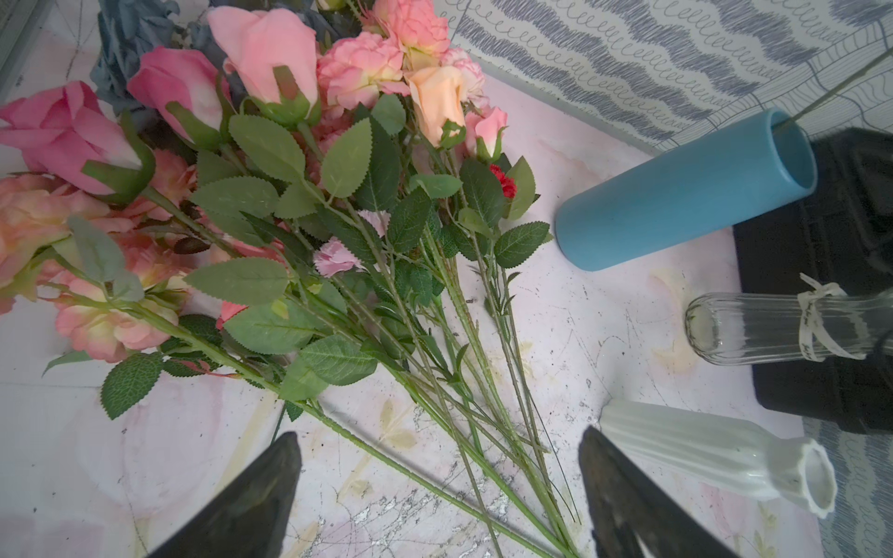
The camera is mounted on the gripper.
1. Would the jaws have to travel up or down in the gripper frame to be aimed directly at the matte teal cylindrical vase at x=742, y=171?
up
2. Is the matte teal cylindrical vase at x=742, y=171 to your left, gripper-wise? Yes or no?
no
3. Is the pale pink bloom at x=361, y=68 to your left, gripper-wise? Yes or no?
yes
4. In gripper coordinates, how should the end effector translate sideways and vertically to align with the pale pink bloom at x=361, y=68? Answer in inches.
2.1 inches to the left, then 4.2 inches up
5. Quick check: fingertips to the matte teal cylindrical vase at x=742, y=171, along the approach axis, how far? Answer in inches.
around 7.4 inches
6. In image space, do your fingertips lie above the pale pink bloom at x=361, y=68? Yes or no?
no
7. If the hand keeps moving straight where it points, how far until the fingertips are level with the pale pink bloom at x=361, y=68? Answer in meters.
around 0.187 meters
